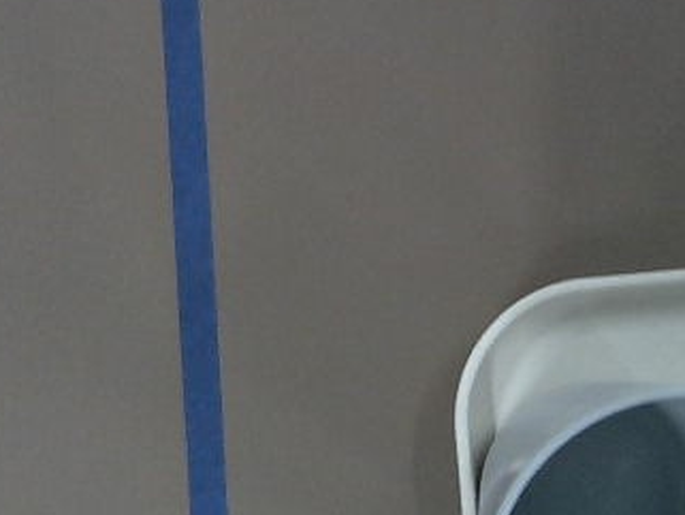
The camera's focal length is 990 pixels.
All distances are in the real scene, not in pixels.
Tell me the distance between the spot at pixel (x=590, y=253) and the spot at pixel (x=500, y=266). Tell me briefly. Somewhere around 2.4 cm.
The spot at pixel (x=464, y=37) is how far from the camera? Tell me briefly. Roughly 26.2 cm from the viewpoint.
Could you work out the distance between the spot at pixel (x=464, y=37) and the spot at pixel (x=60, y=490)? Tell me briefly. About 16.0 cm, straight-line.
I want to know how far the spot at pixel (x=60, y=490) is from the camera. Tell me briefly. 26.5 cm or so.
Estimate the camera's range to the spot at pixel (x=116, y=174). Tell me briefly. Close to 26.4 cm.
